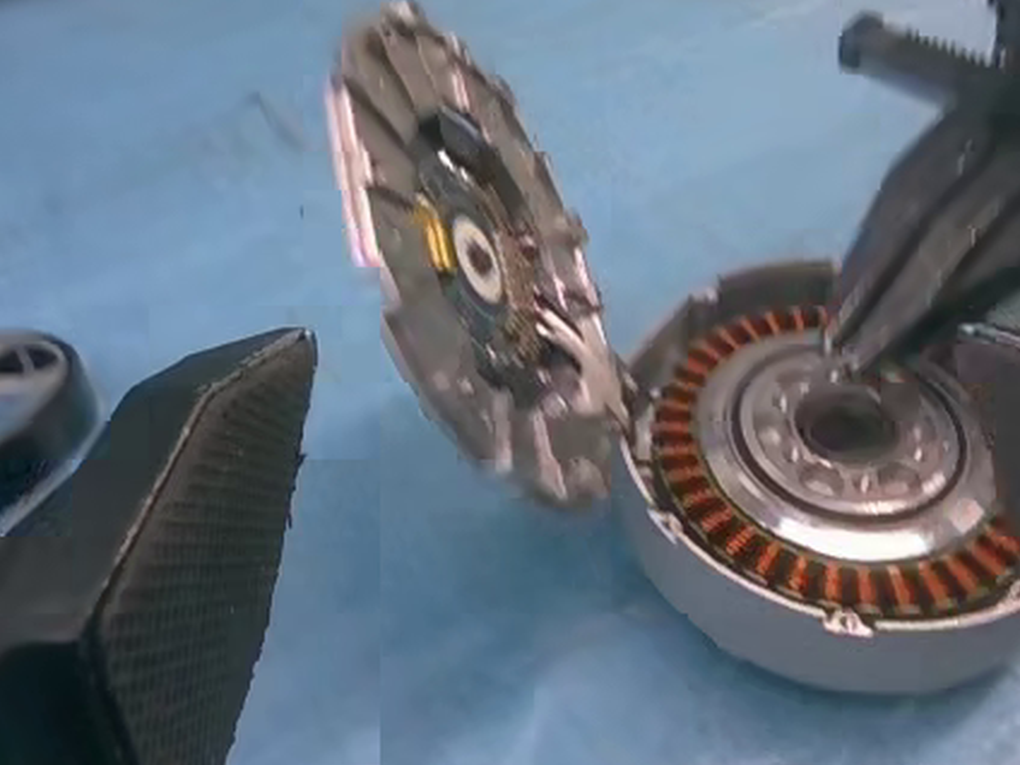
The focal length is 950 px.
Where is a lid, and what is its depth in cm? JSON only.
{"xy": [467, 232], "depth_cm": 17.2}
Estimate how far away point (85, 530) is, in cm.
6.5
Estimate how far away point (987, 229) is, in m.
0.175
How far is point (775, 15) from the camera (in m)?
0.412
